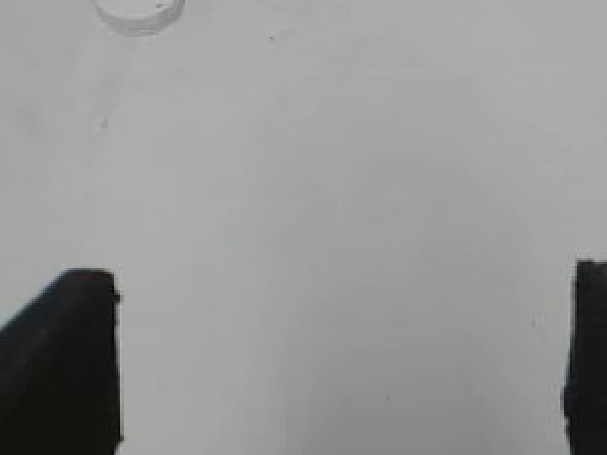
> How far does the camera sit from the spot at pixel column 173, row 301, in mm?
About 386 mm.
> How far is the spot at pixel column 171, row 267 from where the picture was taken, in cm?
The depth is 39.4 cm.
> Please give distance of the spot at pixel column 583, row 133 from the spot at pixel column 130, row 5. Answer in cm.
It comes to 21.3 cm.
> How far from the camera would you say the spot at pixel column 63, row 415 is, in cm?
10.3 cm from the camera.
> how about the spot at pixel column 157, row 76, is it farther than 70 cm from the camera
no
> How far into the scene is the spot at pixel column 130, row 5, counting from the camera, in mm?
457 mm or so.
